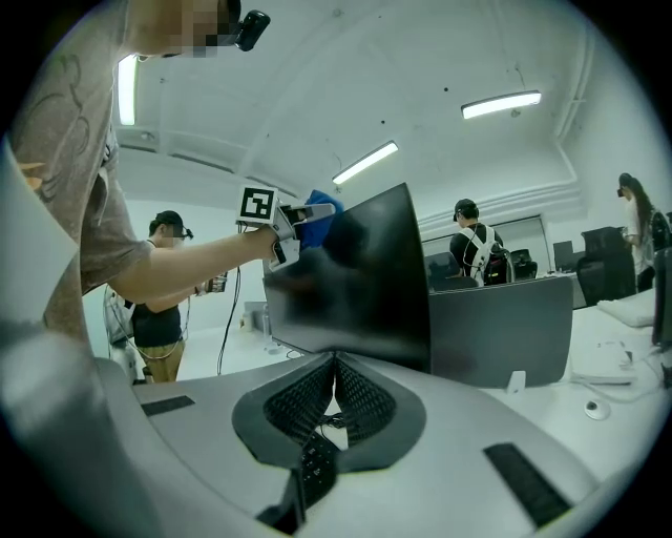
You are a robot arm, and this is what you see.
Input: Between the surface at (318, 158) and the surface at (281, 139), what's closest to the camera?
Output: the surface at (281, 139)
Input: Which has more distance from the camera: the surface at (310, 171) or the surface at (216, 180)?
Output: the surface at (310, 171)
Input: Let me check the distance from the surface at (364, 190) to the surface at (216, 180). (in meters)
Output: 3.08 m
Input: Measure how much further back the surface at (364, 190) is relative to the surface at (445, 165). (in meters)
Output: 1.16 m
